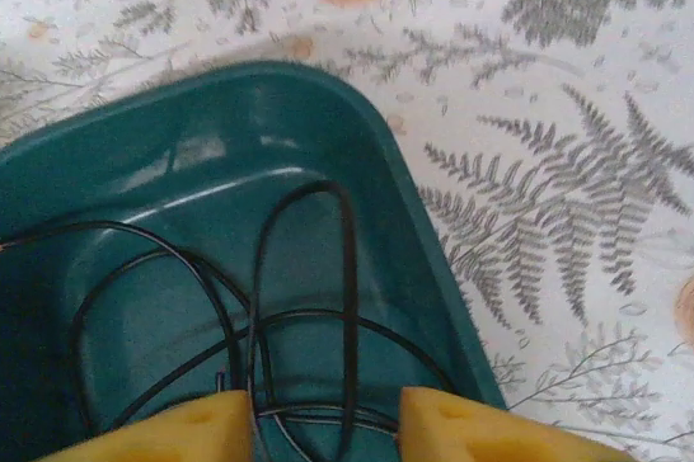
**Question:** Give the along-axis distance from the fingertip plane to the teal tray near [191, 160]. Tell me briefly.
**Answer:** Roughly 13.1 cm ahead of the tips.

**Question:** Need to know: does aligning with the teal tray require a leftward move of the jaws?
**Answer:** yep

